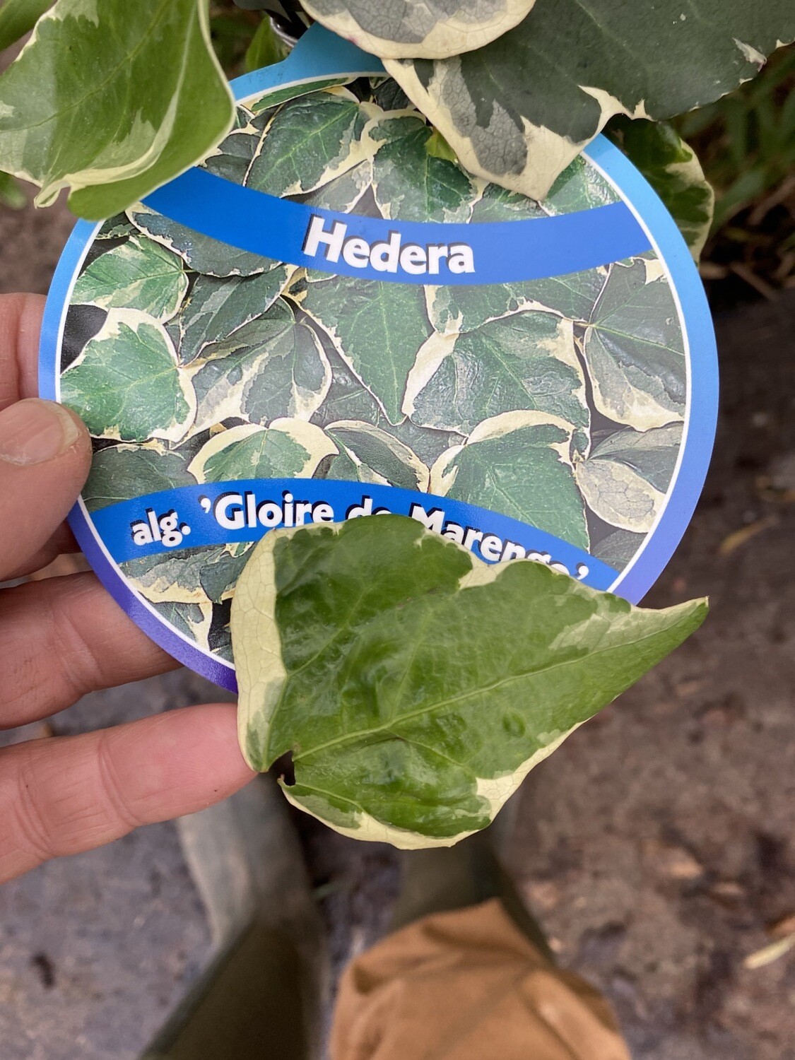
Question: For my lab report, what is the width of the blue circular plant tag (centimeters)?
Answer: 10.7 centimeters

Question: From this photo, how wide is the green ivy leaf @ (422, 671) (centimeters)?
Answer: 4.8 centimeters

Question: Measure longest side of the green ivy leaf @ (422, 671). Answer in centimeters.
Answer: 6.9 centimeters

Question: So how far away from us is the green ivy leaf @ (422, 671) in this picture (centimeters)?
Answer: 14.9 centimeters

